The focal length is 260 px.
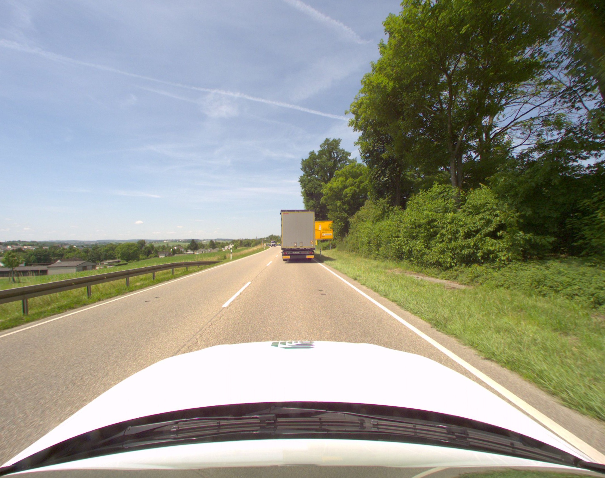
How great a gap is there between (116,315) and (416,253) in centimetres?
1174

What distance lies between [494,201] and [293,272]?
28.9ft

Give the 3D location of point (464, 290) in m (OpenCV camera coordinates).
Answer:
(4.49, 1.44, 7.65)

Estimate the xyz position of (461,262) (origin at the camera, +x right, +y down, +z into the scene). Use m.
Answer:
(6.10, 0.89, 10.54)

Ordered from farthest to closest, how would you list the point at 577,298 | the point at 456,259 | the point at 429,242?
1. the point at 429,242
2. the point at 456,259
3. the point at 577,298

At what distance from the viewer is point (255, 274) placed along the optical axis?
42.9 ft

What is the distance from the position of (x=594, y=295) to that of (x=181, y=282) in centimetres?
1264

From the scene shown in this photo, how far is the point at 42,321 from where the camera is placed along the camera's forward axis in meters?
5.79

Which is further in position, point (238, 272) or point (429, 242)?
point (238, 272)

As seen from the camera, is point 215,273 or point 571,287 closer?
point 571,287

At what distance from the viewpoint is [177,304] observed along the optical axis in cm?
687

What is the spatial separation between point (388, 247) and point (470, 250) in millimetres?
6937

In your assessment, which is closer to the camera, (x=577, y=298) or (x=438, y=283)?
(x=577, y=298)

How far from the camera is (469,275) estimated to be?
8987mm

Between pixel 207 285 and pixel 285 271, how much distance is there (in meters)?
4.98

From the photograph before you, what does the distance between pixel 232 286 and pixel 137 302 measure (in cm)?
311

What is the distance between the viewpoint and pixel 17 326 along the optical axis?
534 cm

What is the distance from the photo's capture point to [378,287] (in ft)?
27.7

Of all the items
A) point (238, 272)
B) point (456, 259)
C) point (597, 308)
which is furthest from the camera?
point (238, 272)

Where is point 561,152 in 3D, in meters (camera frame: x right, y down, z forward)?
(7.43, -2.45, 8.05)

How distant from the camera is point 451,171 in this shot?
15352 mm

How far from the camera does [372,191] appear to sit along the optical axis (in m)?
22.2

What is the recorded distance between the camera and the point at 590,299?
577 cm
